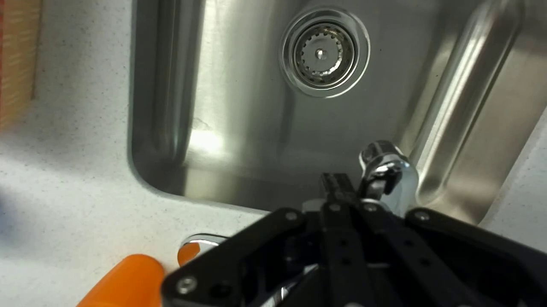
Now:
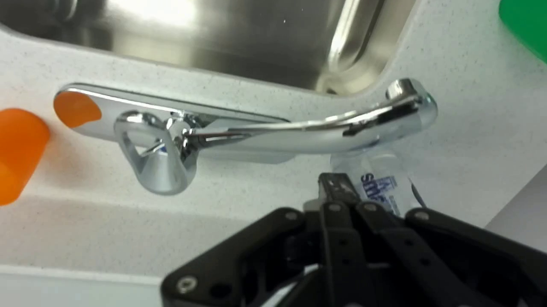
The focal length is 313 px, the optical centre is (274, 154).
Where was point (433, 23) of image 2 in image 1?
[536, 184]
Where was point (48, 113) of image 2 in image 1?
[168, 259]
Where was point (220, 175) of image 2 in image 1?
out of view
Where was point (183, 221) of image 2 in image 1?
out of view
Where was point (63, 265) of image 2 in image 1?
out of view
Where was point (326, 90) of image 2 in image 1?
hidden
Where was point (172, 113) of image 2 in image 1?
hidden
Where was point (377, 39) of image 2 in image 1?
[462, 181]
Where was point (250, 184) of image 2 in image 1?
out of view
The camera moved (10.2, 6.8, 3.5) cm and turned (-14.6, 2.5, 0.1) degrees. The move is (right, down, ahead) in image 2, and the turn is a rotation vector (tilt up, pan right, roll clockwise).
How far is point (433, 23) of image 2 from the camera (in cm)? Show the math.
Match in image 1: (536, 184)
Lens distortion: small
With the camera's turn undone = (536, 184) rotated by (14.6, -2.5, -0.1) degrees = (516, 104)
Shift in x = 516 − 433 = 83 px
Pixels from centre = 516 − 274 = 242 px
Depth = (focal length × move right − pixels from centre × move ahead) ÷ shift = (313 × 10.2 − 242 × 3.5) ÷ 83 = (3192.6 − 847) ÷ 83 = 2345.6 ÷ 83 = 28.3 cm
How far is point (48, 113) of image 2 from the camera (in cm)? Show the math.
Match in image 1: (168, 259)
Lens distortion: small
With the camera's turn undone = (168, 259) rotated by (14.6, -2.5, -0.1) degrees = (158, 177)
Shift in x = 158 − 48 = 110 px
Pixels from centre = 158 − 274 = -116 px
Depth = (focal length × move right − pixels from centre × move ahead) ÷ shift = (313 × 10.2 − (-116) × 3.5) ÷ 110 = (3192.6 − (-406)) ÷ 110 = 3598.6 ÷ 110 = 32.7 cm
